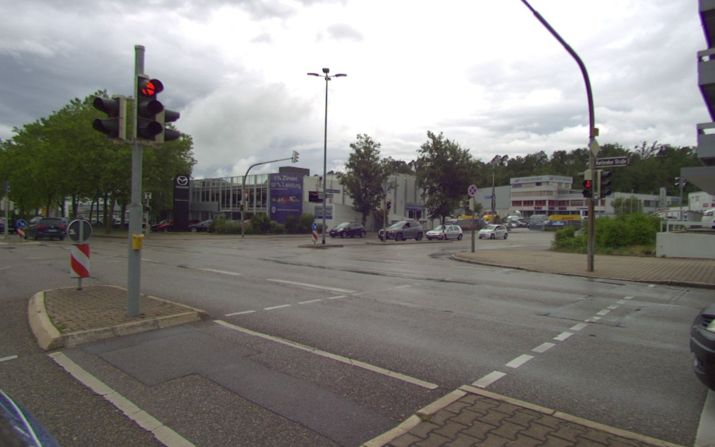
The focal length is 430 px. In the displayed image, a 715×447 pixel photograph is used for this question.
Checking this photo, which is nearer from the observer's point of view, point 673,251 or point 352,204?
point 673,251

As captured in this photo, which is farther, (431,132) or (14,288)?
(431,132)

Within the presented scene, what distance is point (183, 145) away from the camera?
43.0 metres

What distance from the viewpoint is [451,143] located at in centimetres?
5950

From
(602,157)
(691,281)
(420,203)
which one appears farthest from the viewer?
(420,203)

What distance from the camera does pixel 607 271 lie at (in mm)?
12483

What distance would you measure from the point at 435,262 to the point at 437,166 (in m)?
39.5

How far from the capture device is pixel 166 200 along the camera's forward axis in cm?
5308

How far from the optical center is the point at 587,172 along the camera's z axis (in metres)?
12.9

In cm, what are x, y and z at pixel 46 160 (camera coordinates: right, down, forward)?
(-2652, -522, 3645)

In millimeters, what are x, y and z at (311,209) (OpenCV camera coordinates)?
(-5476, -1662, 51443)

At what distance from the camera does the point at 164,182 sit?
153 feet

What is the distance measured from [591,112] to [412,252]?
428 inches

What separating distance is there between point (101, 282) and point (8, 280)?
2.35 metres

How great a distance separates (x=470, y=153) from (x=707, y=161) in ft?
113

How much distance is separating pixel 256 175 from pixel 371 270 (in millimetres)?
40214

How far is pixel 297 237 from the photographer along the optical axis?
38.6 m

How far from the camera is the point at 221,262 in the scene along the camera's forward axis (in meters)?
14.7

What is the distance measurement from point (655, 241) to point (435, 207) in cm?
3998

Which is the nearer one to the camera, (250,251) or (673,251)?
(673,251)

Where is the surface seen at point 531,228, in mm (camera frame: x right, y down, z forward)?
(28176, 787, 68729)

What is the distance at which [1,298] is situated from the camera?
777cm

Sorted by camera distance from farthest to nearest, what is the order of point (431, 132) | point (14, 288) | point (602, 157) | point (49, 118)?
point (431, 132) > point (49, 118) > point (602, 157) > point (14, 288)
